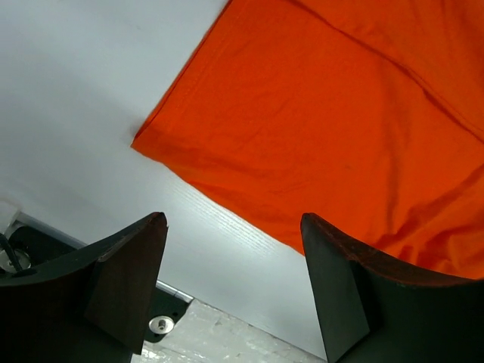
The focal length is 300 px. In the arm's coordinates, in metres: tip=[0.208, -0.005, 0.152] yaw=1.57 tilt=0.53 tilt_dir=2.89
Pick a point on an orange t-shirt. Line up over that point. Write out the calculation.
Orange t-shirt: pixel (336, 110)
Where the gripper would land: (216, 147)
Gap right in the image ≈ 0.117 m
Gap up in the image ≈ 0.032 m
Image right, in the arm's axes = (cos(yaw), sin(yaw)) = (cos(1.57), sin(1.57)) = (0.001, 1.000)
Image up, in the arm's axes = (-sin(yaw), cos(yaw)) = (-1.000, 0.001)
Move = gap right × image right + gap up × image up = 0.117 × (0.001, 1.000) + 0.032 × (-1.000, 0.001) = (-0.032, 0.117) m
Target = tip + move = (0.208, -0.005) + (-0.032, 0.117) = (0.176, 0.112) m
Distance to move = √((-0.032)² + 0.117²) = 0.121 m
Lined up to begin with (within 0.02 m)? 0.121 ≥ 0.02, so no
